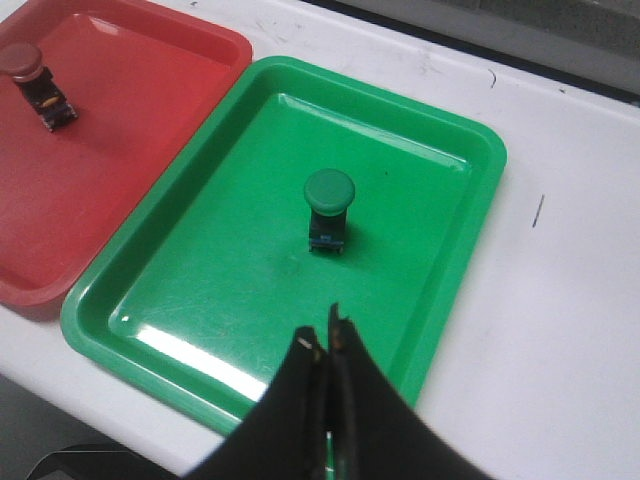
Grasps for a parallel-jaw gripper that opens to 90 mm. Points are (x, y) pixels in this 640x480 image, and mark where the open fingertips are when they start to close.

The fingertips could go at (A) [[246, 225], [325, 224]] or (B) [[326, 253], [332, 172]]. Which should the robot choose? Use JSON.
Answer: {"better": "B", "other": "finger_hits_object"}

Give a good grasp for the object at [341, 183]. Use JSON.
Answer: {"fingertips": [[290, 207], [365, 214]]}

